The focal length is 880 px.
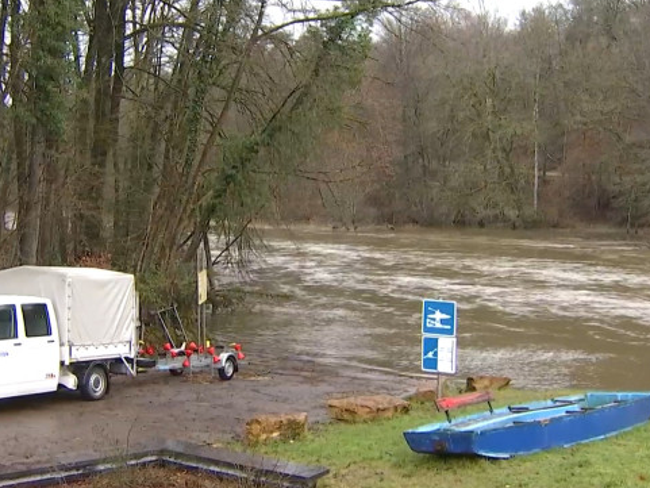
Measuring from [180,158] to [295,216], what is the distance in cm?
741

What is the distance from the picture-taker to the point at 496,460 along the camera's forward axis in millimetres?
8953

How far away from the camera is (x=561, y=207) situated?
80.8m

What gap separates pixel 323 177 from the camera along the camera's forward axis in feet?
90.4

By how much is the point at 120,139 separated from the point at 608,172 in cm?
5986

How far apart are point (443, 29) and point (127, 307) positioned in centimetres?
1520

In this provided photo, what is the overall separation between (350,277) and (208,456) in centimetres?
3374

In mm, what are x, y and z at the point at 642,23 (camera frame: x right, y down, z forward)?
(27900, -19383, 78279)

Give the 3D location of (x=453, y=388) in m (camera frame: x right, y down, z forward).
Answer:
(2.37, 2.68, 16.36)

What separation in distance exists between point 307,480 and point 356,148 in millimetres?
21410

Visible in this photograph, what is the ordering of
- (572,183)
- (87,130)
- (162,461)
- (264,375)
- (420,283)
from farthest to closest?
(572,183), (420,283), (87,130), (264,375), (162,461)

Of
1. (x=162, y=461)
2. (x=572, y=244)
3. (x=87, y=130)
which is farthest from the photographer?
(x=572, y=244)

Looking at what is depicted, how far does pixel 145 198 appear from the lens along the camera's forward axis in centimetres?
2488

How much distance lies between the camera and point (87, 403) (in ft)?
46.7

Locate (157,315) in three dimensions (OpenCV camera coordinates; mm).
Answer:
(-4212, 1800, 21882)

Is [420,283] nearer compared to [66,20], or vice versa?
[66,20]

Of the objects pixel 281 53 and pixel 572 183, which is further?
pixel 572 183

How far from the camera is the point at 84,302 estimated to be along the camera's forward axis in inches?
579

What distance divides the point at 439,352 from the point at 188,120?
13.9m

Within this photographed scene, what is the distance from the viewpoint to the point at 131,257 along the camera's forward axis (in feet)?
78.1

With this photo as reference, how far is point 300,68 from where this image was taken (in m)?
24.5

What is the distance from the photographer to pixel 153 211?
24.1 metres

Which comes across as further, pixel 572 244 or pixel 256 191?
pixel 572 244
